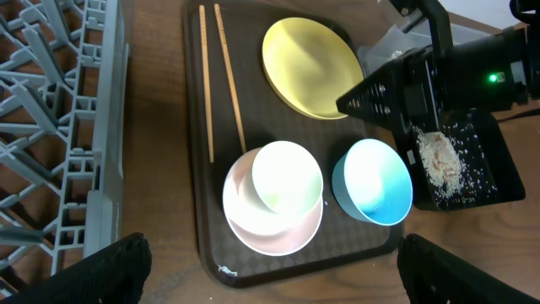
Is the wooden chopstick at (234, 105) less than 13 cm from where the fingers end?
No
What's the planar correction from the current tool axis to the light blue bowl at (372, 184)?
15.2 cm right / 15.3 cm down
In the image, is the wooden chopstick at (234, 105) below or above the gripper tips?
Above
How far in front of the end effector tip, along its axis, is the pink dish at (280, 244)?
16.8 cm
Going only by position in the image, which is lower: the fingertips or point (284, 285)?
Point (284, 285)
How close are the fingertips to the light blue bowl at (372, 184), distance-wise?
35.4 cm
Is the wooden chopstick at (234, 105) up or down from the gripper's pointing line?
Down
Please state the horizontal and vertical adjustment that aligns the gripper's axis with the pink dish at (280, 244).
1.0 cm right / 16.4 cm down
